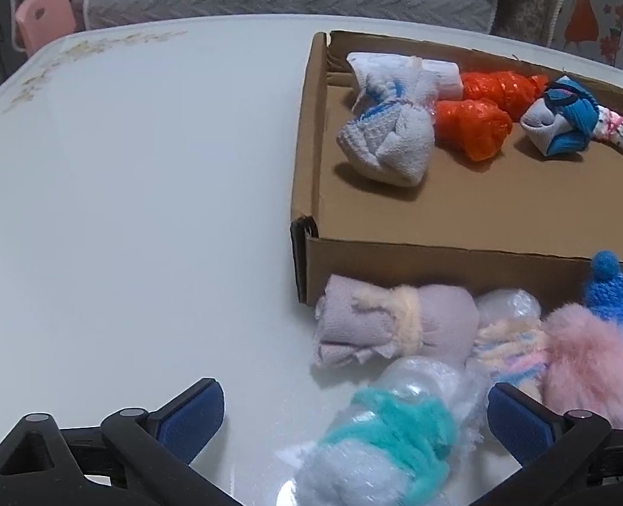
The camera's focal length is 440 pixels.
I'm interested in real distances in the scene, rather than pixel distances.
Point [469, 25] lies at a distance from point [530, 130] of about 39 in.
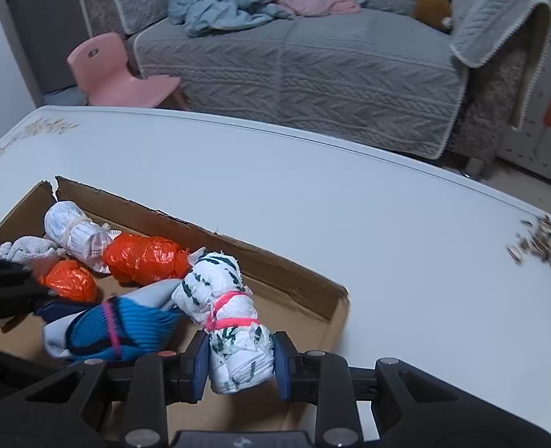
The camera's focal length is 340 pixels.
Point [382, 356] lies at a distance from point [287, 129] of about 11 in.
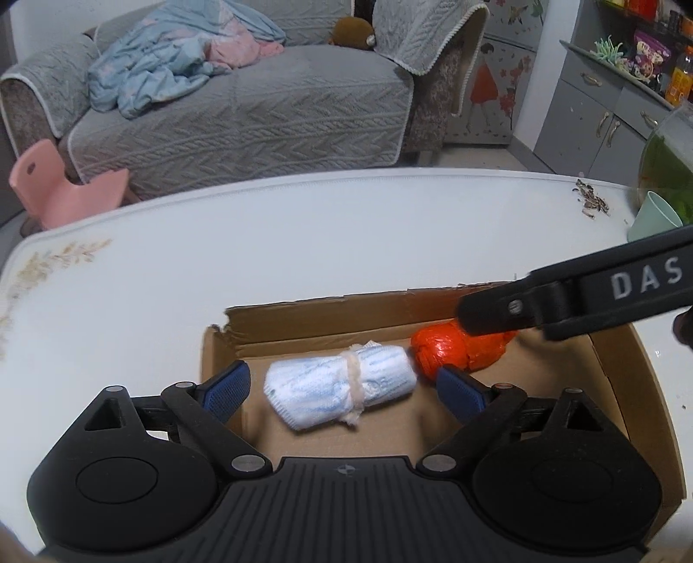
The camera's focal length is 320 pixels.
Point [542, 64] lies at a distance from point [466, 273] of about 57 in.
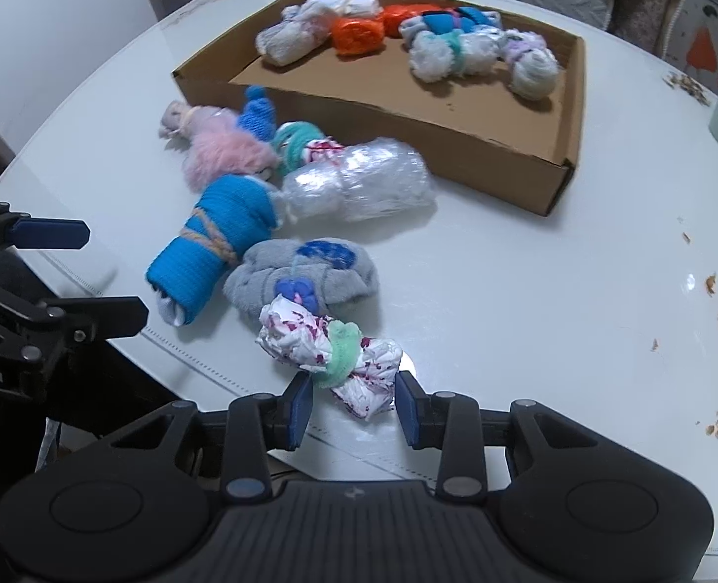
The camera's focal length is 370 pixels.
Point [421, 277] lies at a distance from point [387, 441] of about 4 in.
